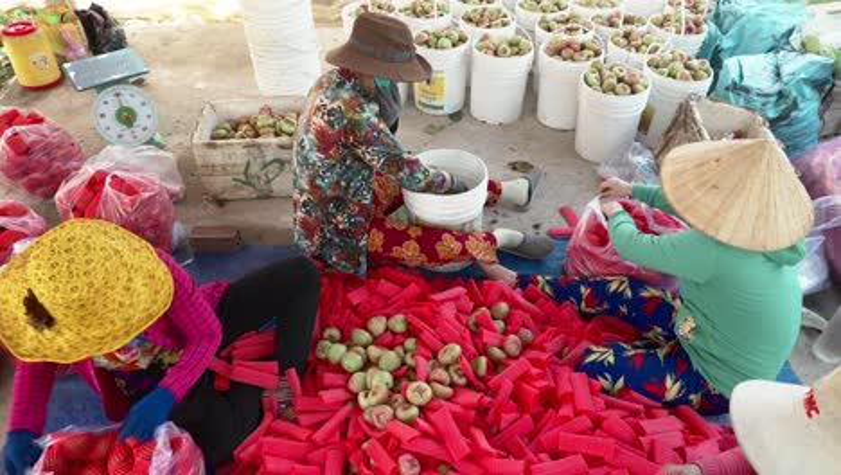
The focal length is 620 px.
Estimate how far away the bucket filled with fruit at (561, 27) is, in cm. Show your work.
Opposite edges: (534, 32), (592, 23)
Actual size ≈ 35.8 cm
Apparent size = sqrt((592 - 534)^2 + (32 - 23)^2) = 59 px
Depth = focal length * actual size / apparent size = 620 * 35.8 / 59 = 376.2 cm
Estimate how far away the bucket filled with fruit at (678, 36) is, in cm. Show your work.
Opposite edges: (650, 23), (706, 23)
Actual size ≈ 34.1 cm
Apparent size = 706 - 650 = 56 px
Depth = focal length * actual size / apparent size = 620 * 34.1 / 56 = 377.5 cm
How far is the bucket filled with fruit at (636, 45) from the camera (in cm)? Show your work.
Opposite edges: (606, 47), (667, 47)
Actual size ≈ 35.3 cm
Apparent size = 667 - 606 = 61 px
Depth = focal length * actual size / apparent size = 620 * 35.3 / 61 = 358.8 cm
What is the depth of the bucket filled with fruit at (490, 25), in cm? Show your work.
Opposite edges: (460, 26), (513, 15)
Actual size ≈ 33.1 cm
Apparent size = sqrt((513 - 460)^2 + (26 - 15)^2) = 54 px
Depth = focal length * actual size / apparent size = 620 * 33.1 / 54 = 380.0 cm
